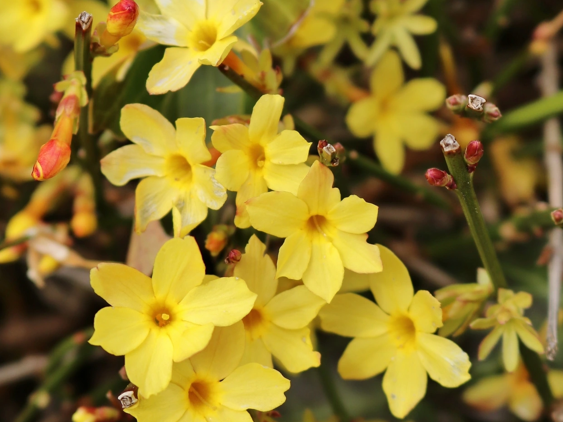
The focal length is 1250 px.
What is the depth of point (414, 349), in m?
0.20
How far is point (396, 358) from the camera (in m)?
0.20
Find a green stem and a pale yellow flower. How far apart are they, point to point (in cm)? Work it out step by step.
Green stem: at (491, 259), depth ≈ 19.2 cm
Pale yellow flower: at (394, 337), depth ≈ 20.1 cm
Gap across the image ≈ 1.9 cm
Depth gap = 20.1 − 19.2 = 0.9 cm
Straight-line distance = √(gap across the image² + depth gap²) = √(1.9² + 0.9²) = 2.1 cm
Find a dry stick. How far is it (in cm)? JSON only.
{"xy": [553, 198], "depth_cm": 25.0}
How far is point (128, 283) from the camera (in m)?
0.18
